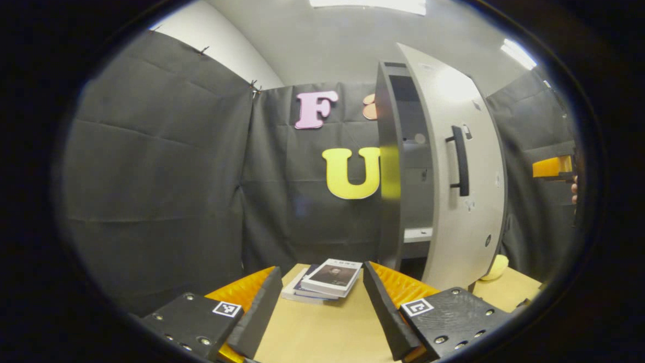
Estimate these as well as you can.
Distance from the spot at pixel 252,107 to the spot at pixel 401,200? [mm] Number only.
1293
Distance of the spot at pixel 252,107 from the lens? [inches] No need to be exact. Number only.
47
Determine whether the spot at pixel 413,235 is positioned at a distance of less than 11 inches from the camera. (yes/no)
no
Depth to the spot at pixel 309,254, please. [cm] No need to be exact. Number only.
98
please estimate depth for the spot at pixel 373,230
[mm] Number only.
938
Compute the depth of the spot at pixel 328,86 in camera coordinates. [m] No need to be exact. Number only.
1.19
